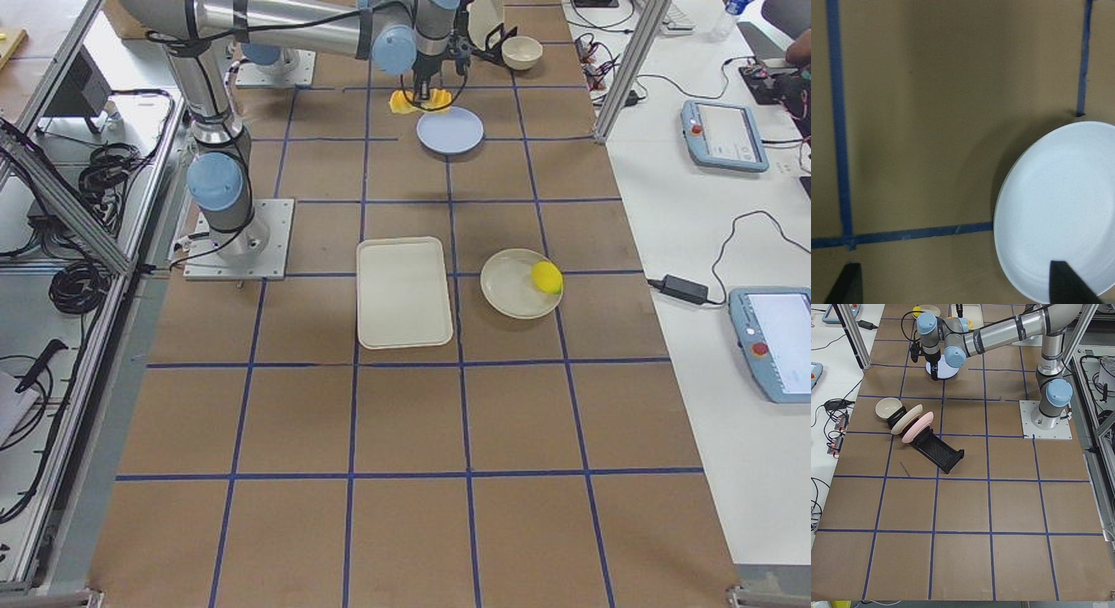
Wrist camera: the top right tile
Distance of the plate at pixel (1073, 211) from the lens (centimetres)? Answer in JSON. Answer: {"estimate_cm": 34}
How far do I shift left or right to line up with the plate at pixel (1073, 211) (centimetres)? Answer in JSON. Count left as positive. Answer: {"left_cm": -15}
